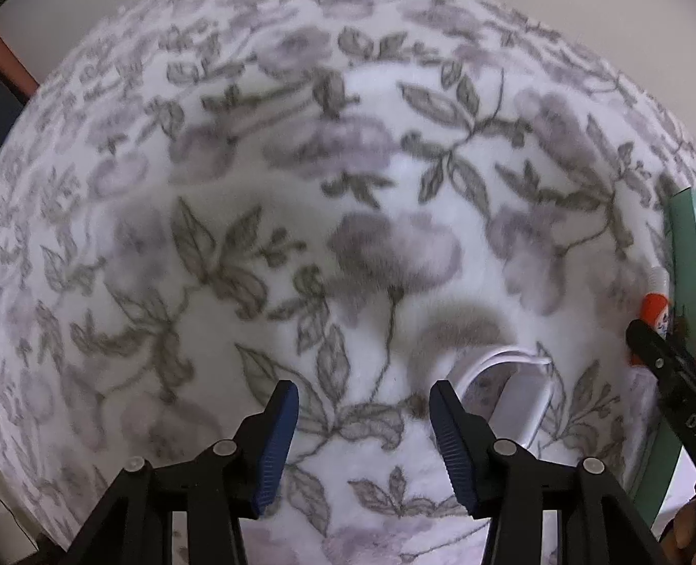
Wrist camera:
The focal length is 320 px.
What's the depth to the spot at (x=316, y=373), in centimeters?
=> Close to 14.5 cm.
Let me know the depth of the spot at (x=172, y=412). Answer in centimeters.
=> 14.4 cm from the camera.
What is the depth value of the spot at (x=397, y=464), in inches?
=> 5.2 in or so.
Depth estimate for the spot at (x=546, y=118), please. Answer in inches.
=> The camera is 6.7 in from the spot at (x=546, y=118).
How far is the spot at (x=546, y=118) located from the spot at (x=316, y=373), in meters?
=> About 0.225 m, straight-line.
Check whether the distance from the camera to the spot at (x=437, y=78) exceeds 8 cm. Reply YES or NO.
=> YES
